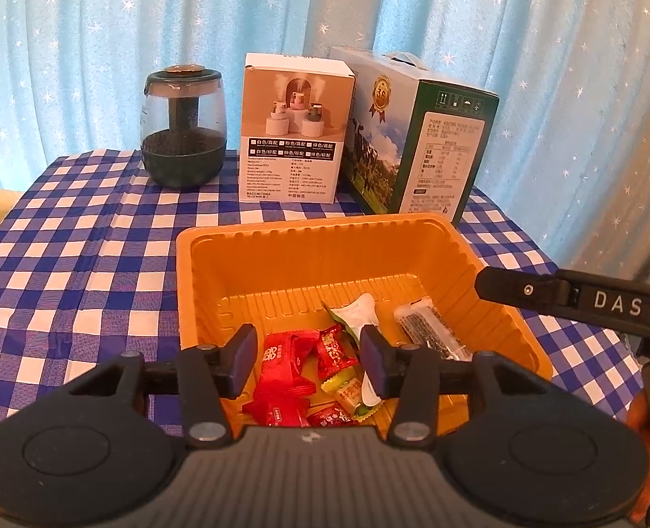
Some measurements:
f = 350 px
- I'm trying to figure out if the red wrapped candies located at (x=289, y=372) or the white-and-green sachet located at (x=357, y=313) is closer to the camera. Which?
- the red wrapped candies
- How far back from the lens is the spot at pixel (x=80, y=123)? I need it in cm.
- ~67.9 cm
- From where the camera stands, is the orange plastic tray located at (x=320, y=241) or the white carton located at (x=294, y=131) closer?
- the orange plastic tray
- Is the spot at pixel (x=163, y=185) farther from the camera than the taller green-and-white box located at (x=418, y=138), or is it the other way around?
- the spot at pixel (x=163, y=185)
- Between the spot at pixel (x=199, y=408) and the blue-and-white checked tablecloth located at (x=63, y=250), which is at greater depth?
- the blue-and-white checked tablecloth located at (x=63, y=250)
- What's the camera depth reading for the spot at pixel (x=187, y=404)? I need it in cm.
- ~6.9 cm
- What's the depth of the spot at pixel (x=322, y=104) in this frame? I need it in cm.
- ~39.5 cm
